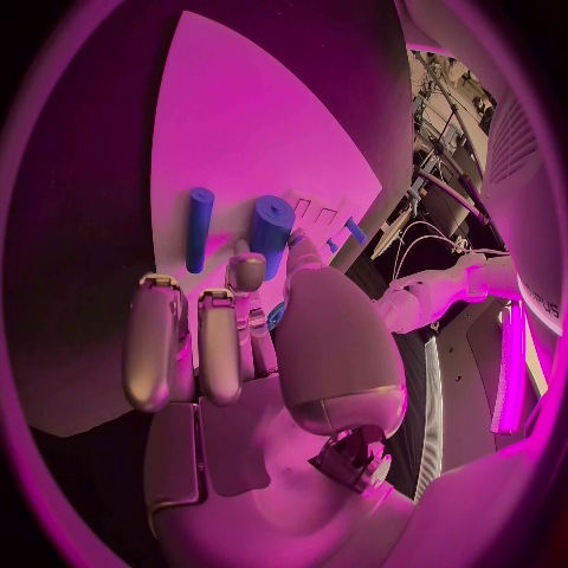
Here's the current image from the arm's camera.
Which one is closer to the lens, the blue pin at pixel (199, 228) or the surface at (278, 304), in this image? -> The blue pin at pixel (199, 228).
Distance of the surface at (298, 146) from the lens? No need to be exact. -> 4 inches.
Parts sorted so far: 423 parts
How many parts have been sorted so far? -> 423 parts
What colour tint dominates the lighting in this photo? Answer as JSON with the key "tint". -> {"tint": "magenta"}
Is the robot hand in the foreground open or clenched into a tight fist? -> Open, not a tight fist
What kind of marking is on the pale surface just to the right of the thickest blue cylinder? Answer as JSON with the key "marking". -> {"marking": "rectangular outlines"}
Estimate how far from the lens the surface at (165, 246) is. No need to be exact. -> 4 inches.
